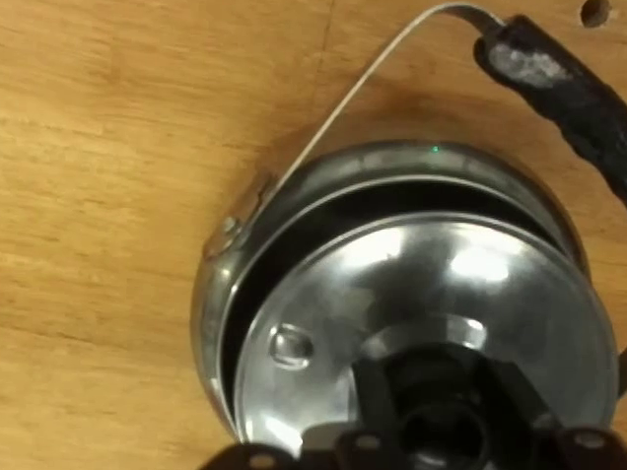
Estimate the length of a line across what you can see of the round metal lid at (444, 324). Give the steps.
True span ≈ 8.5 cm
Edges: (243, 343), (603, 310)
Span in pixels = √((603 - 243)² + (343 - 310)²) = 362 px
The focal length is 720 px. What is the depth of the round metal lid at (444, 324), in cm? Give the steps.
Distance = focal length · true span / span in pixels = 720 · 8.5 / 362 = 16.9 cm
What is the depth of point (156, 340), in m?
0.255
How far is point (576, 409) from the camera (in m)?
0.177
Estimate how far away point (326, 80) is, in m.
0.225
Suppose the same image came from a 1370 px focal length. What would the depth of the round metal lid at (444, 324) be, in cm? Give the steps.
Distance = focal length · true span / span in pixels = 1370 · 8.5 / 362 = 32.2 cm
